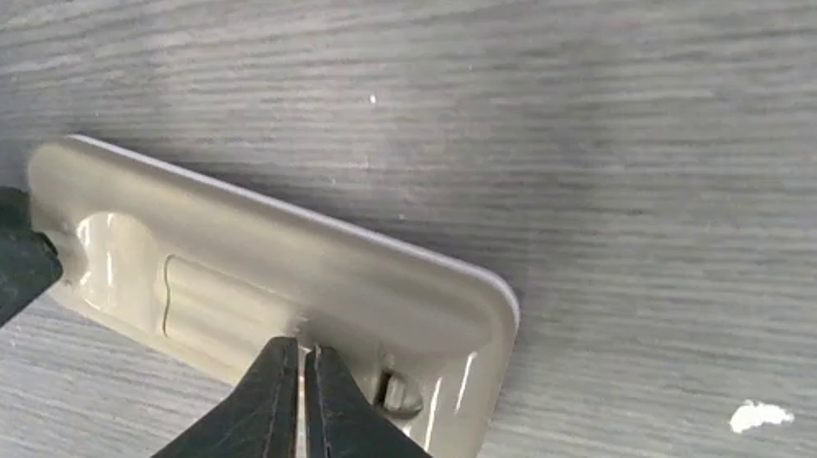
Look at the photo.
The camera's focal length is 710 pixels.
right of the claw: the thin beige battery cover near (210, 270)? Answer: no
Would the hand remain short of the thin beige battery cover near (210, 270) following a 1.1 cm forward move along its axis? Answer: yes
